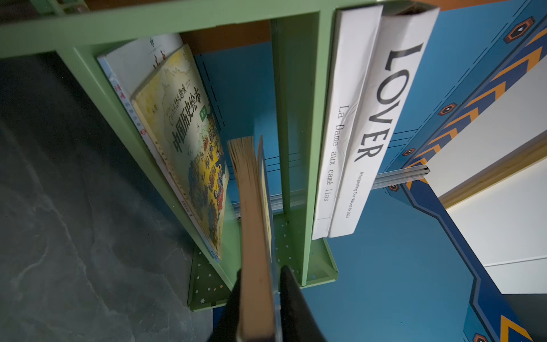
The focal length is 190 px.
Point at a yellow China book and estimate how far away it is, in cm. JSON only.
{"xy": [169, 101], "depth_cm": 19.9}
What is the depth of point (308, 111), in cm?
17.1
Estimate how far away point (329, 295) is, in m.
0.656
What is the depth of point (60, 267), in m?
0.195
